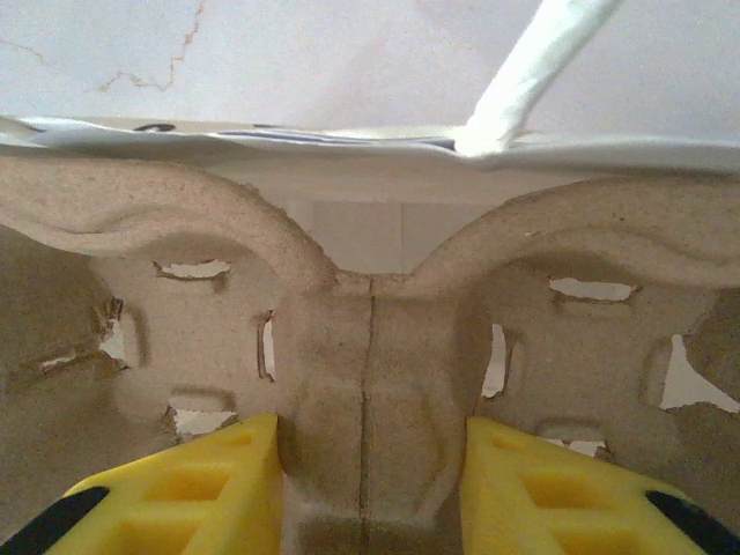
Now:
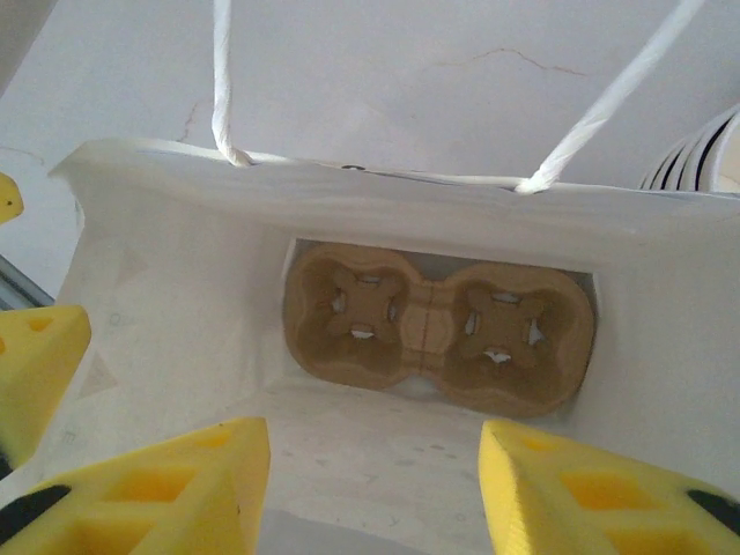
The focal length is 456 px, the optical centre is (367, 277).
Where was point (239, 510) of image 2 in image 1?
on the gripper
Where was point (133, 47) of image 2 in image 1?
out of view
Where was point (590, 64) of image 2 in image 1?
out of view
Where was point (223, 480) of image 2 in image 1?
on the gripper
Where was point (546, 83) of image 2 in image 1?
out of view
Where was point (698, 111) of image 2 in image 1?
out of view
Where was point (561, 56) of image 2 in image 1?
out of view
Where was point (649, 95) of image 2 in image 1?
out of view
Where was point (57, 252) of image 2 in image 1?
hidden
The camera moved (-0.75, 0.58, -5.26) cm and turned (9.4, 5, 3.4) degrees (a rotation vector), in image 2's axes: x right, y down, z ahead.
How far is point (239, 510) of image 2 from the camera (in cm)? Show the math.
Match in image 1: it moves with the camera, so can't triangulate
Depth ≈ 7.6 cm
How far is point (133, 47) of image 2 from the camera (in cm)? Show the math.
Match in image 1: out of view, so can't triangulate
Depth ≈ 42.9 cm
